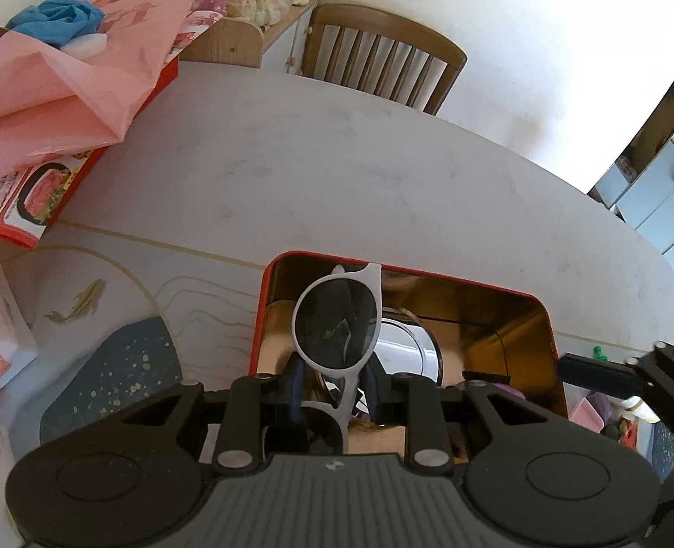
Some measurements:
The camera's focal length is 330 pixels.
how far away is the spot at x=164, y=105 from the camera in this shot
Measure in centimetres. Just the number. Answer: 31.1
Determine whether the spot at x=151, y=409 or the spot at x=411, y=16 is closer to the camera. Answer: spot at x=151, y=409
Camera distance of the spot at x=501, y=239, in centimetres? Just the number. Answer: 32.1
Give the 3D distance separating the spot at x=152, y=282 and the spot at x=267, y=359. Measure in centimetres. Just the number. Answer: 9.6
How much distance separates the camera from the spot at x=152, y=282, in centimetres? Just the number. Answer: 20.5
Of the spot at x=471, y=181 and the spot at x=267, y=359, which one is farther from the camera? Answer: spot at x=471, y=181
